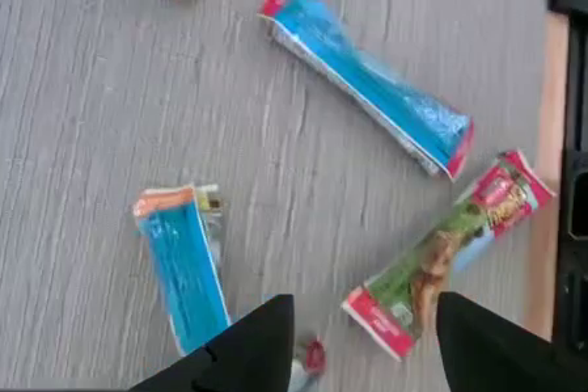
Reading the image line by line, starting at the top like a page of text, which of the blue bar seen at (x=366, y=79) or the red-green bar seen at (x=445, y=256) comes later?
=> The red-green bar
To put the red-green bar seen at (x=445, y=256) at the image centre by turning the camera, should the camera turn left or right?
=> Right
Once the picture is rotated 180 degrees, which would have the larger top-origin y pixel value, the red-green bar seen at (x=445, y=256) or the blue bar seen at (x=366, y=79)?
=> The blue bar
